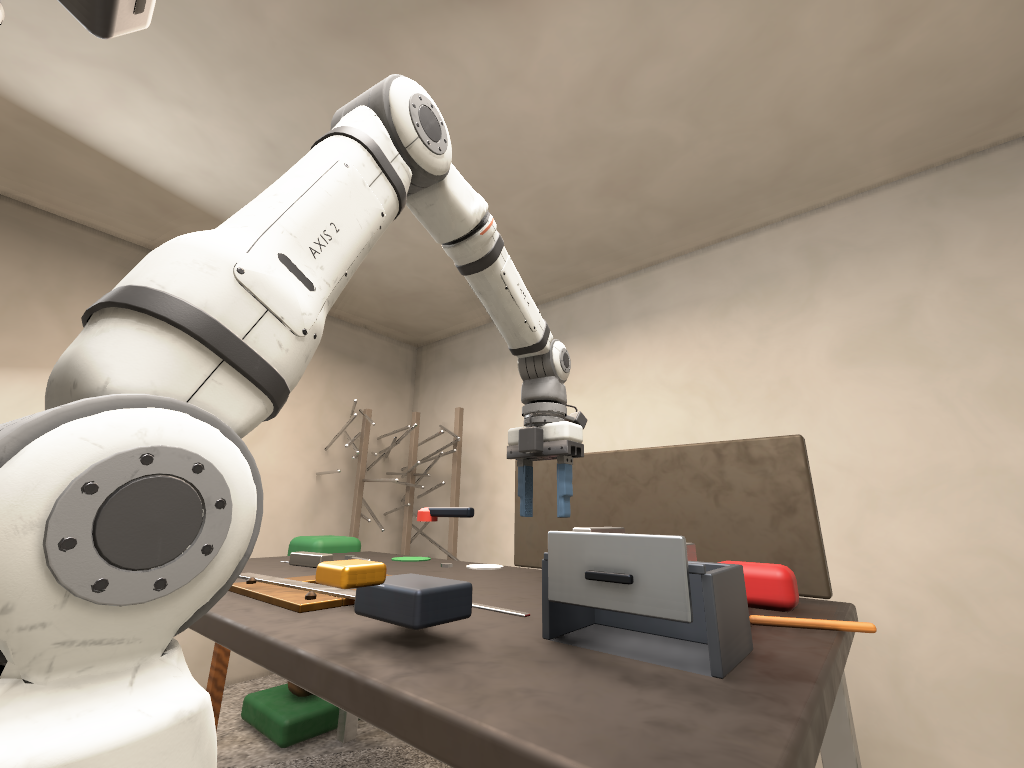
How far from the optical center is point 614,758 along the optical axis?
0.387 m

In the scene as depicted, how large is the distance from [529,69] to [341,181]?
5.553ft

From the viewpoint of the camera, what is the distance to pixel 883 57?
1.599 meters

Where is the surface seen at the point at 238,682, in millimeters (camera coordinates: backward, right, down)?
(-2805, -1757, 1918)

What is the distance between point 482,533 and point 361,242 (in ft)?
10.657

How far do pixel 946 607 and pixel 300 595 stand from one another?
237.0 cm

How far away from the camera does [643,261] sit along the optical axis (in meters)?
2.895

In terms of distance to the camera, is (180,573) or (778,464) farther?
(778,464)

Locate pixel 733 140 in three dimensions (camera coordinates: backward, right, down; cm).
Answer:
(-195.9, 99.4, -109.3)

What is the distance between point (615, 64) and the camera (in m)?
1.637

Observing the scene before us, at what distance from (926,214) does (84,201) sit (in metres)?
4.340

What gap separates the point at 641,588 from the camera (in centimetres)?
65.0

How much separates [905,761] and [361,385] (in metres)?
3.889

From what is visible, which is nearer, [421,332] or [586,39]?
[586,39]

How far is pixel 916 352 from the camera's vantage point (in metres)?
1.975

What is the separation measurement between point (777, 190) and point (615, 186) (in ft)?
2.752

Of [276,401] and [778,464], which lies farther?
[778,464]

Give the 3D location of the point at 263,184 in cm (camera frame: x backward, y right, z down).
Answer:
(-226.4, -128.9, -103.5)

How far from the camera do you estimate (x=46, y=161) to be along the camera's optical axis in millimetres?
2135

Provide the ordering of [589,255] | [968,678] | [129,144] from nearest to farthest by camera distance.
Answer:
[968,678] < [129,144] < [589,255]

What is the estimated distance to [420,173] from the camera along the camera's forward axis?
425 millimetres

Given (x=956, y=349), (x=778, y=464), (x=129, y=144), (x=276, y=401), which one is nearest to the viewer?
(x=276, y=401)

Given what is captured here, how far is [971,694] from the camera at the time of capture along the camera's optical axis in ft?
5.401
